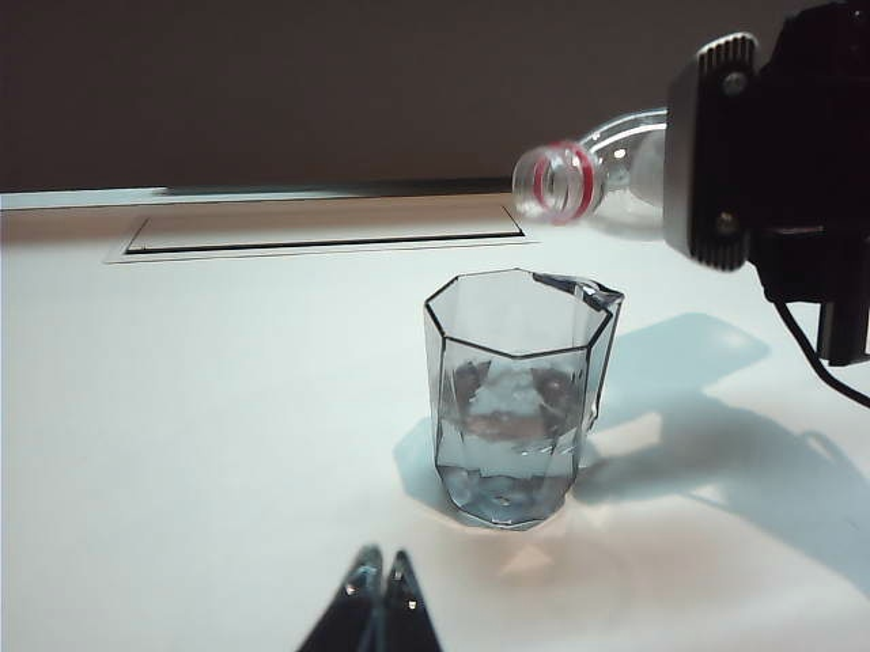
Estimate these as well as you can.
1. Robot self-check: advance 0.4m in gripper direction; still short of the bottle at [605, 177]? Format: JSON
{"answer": false}
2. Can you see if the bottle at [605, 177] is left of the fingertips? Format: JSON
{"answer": false}
